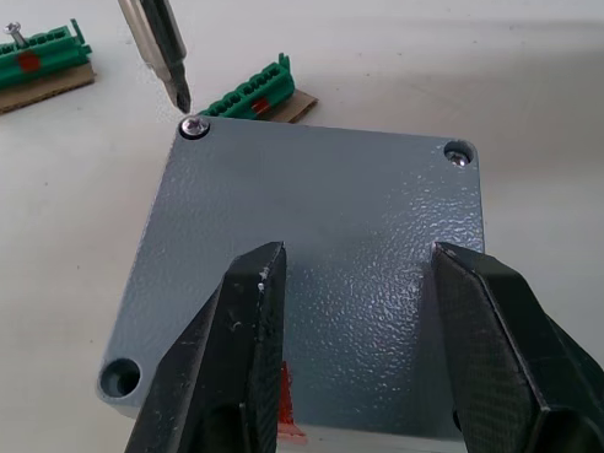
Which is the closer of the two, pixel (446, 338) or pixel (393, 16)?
Pixel (446, 338)
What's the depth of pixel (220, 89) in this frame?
Roughly 209 mm
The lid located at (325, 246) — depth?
Roughly 106 mm
